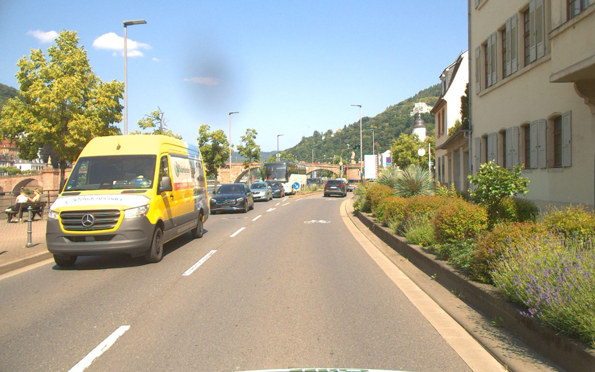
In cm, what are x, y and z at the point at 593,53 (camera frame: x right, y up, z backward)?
(635, 269, -1092)

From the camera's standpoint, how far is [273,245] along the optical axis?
12.1 metres

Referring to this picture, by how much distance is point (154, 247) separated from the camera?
32.0 feet

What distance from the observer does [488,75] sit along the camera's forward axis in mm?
20628

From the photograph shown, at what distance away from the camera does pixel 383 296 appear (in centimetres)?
656

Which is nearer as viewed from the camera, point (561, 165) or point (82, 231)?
point (82, 231)

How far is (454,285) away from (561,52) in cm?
834

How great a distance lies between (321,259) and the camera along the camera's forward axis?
9.80 m

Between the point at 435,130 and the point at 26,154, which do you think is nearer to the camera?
the point at 26,154

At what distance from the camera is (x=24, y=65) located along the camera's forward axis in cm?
2109

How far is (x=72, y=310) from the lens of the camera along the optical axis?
6.25 m

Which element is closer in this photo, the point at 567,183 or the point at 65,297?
the point at 65,297

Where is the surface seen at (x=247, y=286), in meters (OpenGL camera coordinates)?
(-0.81, -1.47, -7.42)

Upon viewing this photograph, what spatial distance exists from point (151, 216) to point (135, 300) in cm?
306

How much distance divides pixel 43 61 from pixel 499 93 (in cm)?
1930

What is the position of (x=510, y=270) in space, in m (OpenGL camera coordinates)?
(1.99, -0.79, -4.78)

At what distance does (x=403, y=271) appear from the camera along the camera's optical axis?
8376mm

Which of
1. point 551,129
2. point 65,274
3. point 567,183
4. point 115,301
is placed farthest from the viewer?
point 551,129

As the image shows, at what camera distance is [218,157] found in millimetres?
45916

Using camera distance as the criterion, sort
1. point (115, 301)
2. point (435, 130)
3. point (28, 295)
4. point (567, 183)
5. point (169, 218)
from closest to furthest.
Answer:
point (115, 301) < point (28, 295) < point (169, 218) < point (567, 183) < point (435, 130)

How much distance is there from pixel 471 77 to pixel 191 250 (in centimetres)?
1655

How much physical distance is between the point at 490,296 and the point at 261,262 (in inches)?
197

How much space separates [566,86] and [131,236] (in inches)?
482
